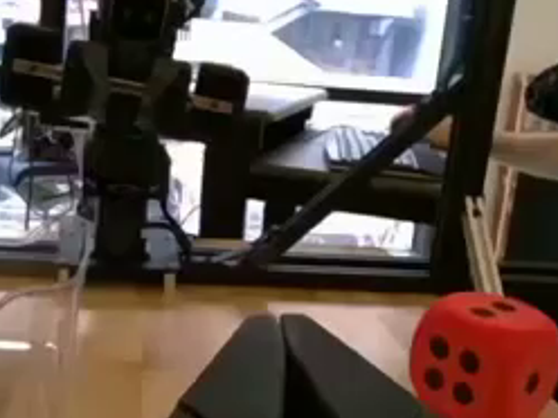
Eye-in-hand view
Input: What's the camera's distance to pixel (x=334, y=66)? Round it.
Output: Around 3.4 meters.
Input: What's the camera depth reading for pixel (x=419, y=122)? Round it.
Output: Around 0.8 meters.
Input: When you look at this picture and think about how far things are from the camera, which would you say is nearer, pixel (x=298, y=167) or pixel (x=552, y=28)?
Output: Pixel (x=298, y=167).
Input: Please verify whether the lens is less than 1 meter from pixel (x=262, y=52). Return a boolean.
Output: False
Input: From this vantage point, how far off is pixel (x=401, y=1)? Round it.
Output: Around 3.4 meters.
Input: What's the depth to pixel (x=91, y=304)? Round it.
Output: Around 0.7 meters.
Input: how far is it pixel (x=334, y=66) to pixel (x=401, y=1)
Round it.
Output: Around 0.4 meters.
